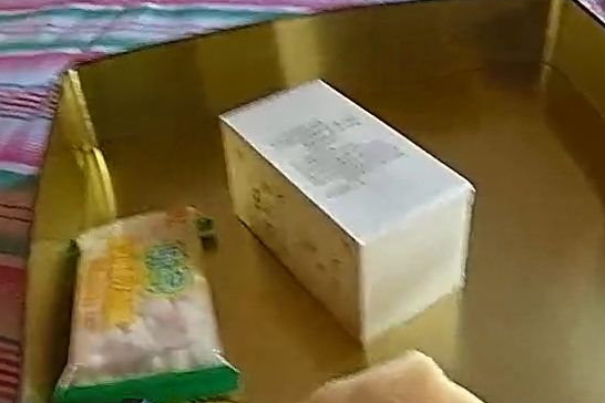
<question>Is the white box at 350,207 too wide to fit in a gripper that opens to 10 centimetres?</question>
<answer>No</answer>
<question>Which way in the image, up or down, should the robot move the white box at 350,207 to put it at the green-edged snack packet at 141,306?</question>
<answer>Down</answer>
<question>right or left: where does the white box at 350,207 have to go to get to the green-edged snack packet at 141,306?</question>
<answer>Left</answer>
